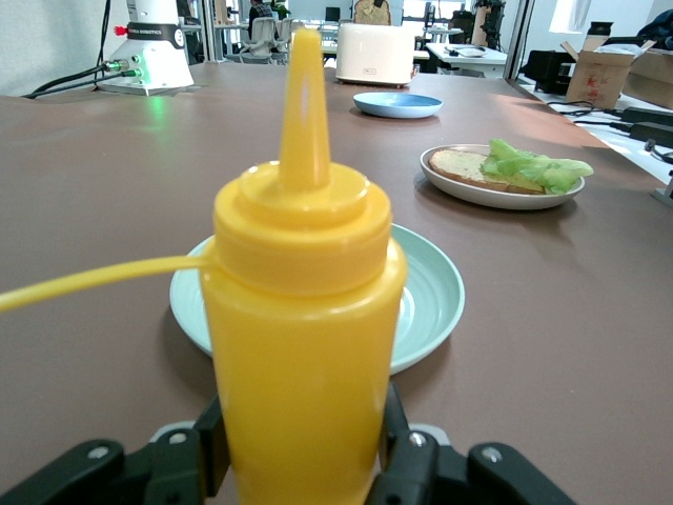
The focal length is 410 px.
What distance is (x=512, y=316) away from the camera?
0.974ft

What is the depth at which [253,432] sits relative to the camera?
0.094 meters

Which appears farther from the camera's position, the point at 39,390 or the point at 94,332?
the point at 94,332

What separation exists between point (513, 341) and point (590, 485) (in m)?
0.098

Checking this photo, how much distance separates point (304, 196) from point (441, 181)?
1.414ft

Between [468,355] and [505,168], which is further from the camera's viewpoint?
[505,168]

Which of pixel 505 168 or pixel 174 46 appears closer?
pixel 505 168

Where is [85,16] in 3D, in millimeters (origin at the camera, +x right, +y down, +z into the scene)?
(-757, -711, 1205)

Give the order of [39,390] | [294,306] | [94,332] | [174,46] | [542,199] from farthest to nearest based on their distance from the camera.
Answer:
[174,46] > [542,199] > [94,332] > [39,390] > [294,306]

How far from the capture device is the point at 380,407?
108 mm

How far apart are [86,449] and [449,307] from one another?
0.707 feet

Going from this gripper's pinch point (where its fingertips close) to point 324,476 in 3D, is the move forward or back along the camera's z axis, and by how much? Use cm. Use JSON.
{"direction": "back", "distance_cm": 5.9}

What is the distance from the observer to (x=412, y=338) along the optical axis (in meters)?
0.251

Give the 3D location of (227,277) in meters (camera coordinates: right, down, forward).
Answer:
(-0.021, 0.004, 0.076)

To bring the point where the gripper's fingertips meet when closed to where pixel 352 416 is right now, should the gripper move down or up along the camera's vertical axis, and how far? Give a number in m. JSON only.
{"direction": "up", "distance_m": 0.022}

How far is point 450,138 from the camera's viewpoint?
73.9 cm

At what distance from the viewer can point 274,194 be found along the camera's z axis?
0.073 metres

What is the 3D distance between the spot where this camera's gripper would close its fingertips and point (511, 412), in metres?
0.124

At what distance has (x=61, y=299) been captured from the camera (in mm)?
292

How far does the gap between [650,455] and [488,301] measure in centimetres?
13.3

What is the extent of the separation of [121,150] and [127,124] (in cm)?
16.0

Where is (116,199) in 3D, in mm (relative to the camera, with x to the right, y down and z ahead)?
(-246, -61, 447)

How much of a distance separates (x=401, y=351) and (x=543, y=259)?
0.677 ft

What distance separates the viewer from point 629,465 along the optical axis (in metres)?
0.198

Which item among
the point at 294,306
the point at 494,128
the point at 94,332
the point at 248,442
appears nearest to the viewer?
the point at 294,306

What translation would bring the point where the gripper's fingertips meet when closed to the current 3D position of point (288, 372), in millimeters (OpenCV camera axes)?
(1, -36, -84)

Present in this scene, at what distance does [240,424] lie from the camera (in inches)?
3.79
